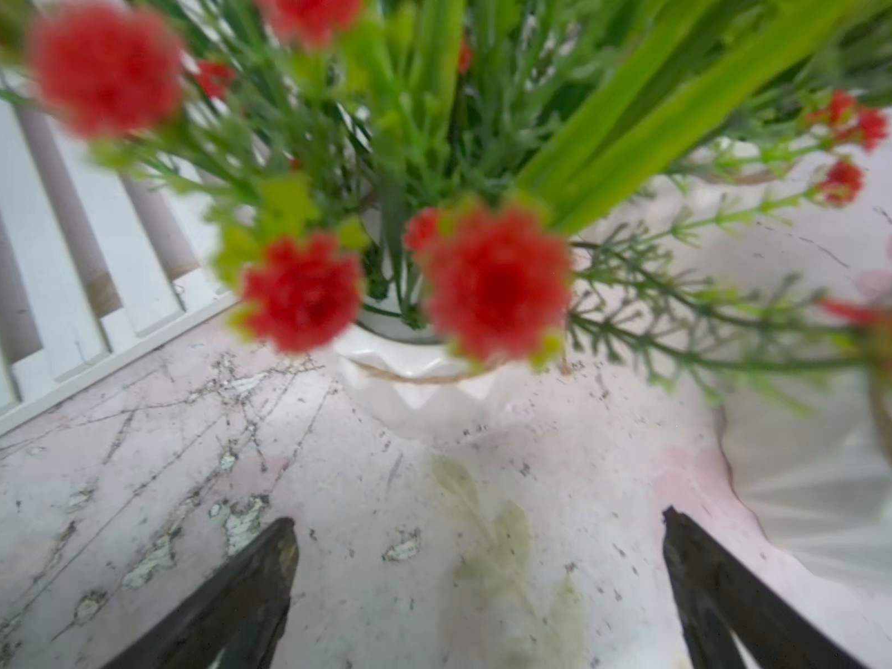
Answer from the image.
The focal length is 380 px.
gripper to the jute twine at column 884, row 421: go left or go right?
right
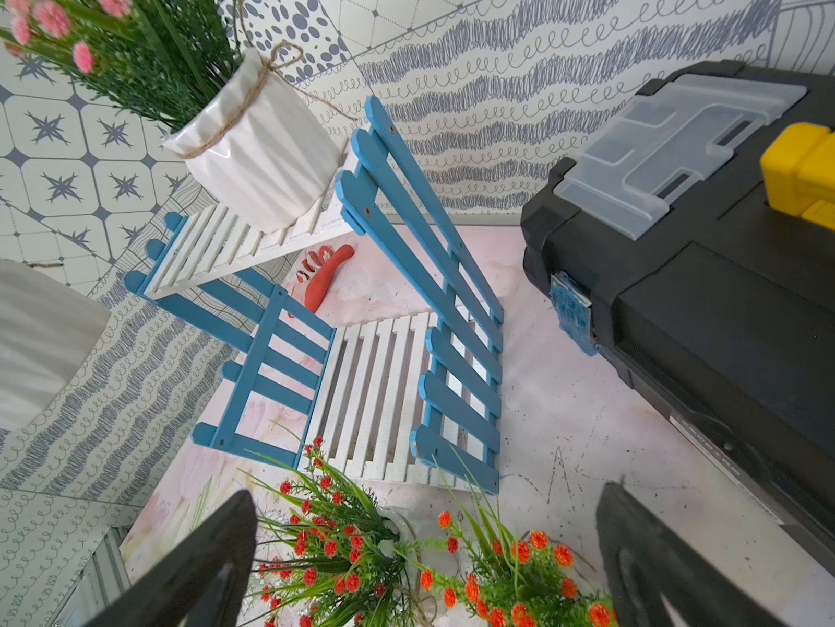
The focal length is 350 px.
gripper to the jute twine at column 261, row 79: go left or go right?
left
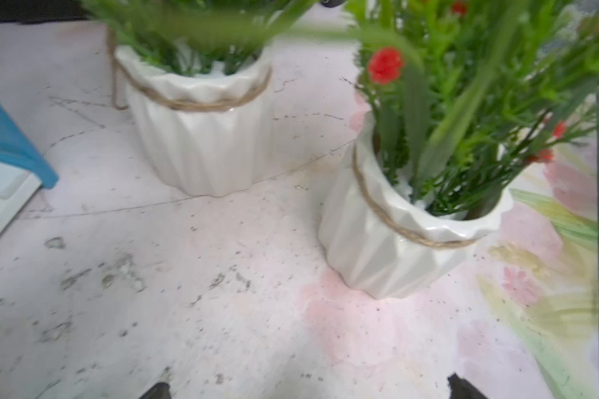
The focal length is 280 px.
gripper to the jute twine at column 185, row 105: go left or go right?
left
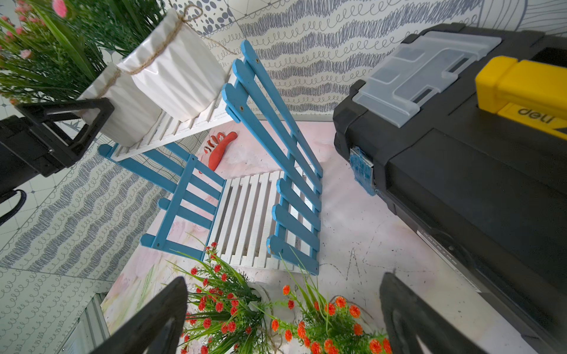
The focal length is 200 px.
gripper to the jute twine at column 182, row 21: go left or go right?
left
